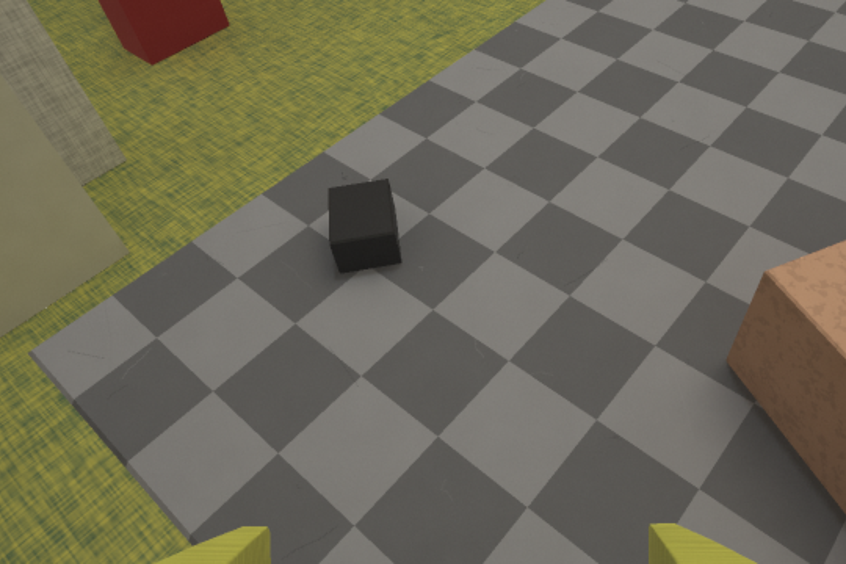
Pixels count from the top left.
> Would the hand remain short of the block at (364, 226) following a 20 centimetres forward move along its axis? Reply YES or NO.
NO
> Would the hand remain short of the spot at (549, 497) following a 6.3 centimetres forward move along its axis? Reply YES or NO.
YES
> Would the hand remain short of the spot at (350, 488) following a 20 centimetres forward move along its axis? Reply YES or NO.
NO
> Would the hand remain short of the spot at (702, 442) following a 5 centimetres forward move along its axis? Reply YES or NO.
YES
> lateral offset of the block at (364, 226) from the gripper fingers? (in cm) Tell me briefly.
My estimate is 5.0 centimetres left.
> The gripper needs to line up with the spot at (350, 488); what side-to-side move does that take? (in cm) Tell me briefly.
4.3 centimetres left to line up with the spot at (350, 488).
